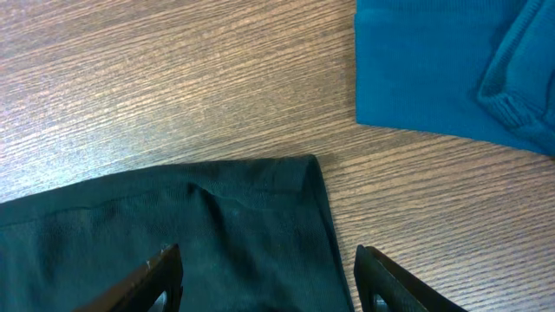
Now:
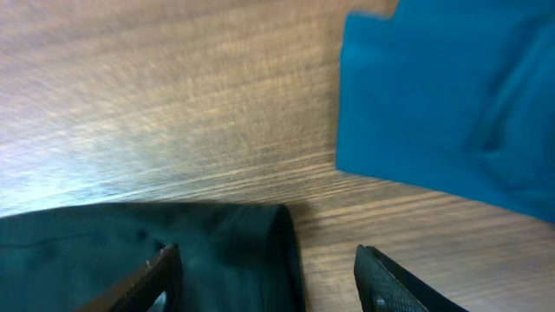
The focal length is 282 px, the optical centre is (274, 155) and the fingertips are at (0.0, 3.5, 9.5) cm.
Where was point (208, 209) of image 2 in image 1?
[247, 163]
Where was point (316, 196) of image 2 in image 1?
[340, 147]
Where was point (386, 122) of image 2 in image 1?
[399, 78]
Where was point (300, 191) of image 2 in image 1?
[325, 144]
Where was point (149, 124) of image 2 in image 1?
[185, 96]
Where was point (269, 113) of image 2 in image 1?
[292, 78]
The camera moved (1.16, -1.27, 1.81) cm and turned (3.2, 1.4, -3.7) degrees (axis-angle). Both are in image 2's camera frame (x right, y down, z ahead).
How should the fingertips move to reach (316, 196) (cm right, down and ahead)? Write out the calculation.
Same point in image 1: (340, 147)
Lens distortion: small
Without the rotation = (340, 147) rotated by (-3.2, -1.4, 3.7) degrees = (333, 167)
Shift in y = 167 - 196 = -29 px
Pixels from centre = 167 - 155 = 12 px
Depth = (focal length * move down - pixels from centre * move ahead) / shift = (282 * (-1.27) - 12 * 1.81) / (-29) = (-358.14 - 21.72) / (-29) = -379.86 / (-29) = 13.1 cm
Right of the camera = (x - centre x) * depth / focal length = (316 - 274) * 13.1 / 282 = 2.0 cm
Down from the camera = (y - centre y) * depth / focal length = (196 - 155) * 13.1 / 282 = 1.9 cm
From the fingertips = (right, down, depth) - fingertips = (2.0, 1.9, 13.1) - (0.0, 3.5, 9.5) = (2.0, -1.6, 3.6) cm
If I closed now, would that point be between the fingertips? no
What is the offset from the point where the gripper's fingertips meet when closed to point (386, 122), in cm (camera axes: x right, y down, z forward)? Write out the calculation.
Same point in image 1: (399, 78)
Lens distortion: small
Without the rotation = (399, 78) rotated by (-3.2, -1.4, 3.7) degrees = (393, 103)
Shift in y = 103 - 122 = -19 px
Pixels from centre = 103 - 155 = -52 px
Depth = (focal length * move down - pixels from centre * move ahead) / shift = (282 * (-1.27) - (-52) * 1.81) / (-19) = (-358.14 - (-94.12)) / (-19) = -264.02 / (-19) = 13.9 cm
Right of the camera = (x - centre x) * depth / focal length = (386 - 274) * 13.9 / 282 = 5.5 cm
Down from the camera = (y - centre y) * depth / focal length = (122 - 155) * 13.9 / 282 = -1.6 cm
From the fingertips = (right, down, depth) - fingertips = (5.5, -1.6, 13.9) - (0.0, 3.5, 9.5) = (5.5, -5.1, 4.4) cm
If I closed now, would that point be between the fingertips? no
